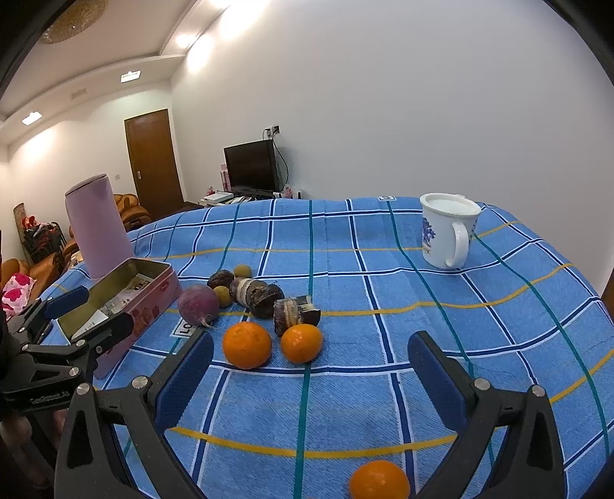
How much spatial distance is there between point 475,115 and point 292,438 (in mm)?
1325

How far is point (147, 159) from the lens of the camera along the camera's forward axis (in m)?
3.165

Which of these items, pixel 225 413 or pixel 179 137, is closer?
pixel 225 413

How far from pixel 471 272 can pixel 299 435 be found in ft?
1.039

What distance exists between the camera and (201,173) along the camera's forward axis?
3.027 m

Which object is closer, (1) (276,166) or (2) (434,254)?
(2) (434,254)

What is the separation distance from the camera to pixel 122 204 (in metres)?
2.753

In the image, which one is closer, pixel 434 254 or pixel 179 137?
pixel 434 254

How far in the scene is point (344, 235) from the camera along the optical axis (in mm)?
417

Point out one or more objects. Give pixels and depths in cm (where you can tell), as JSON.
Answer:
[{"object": "purple round fruit", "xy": [198, 304], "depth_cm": 24.1}, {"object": "white mug", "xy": [447, 234], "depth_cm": 28.7}, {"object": "open pink tin box", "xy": [127, 295]}]

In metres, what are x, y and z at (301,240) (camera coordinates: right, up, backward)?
(-0.016, 0.043, -0.424)

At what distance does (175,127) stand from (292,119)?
3124 mm

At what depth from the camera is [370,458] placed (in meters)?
0.121

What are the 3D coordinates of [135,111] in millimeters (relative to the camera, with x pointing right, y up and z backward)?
(-3098, 2711, -2614)

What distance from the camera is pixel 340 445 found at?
13.4 centimetres

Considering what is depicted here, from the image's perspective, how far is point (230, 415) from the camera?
0.157 m

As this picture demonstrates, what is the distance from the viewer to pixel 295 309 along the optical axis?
0.752 feet

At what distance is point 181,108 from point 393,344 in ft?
13.908
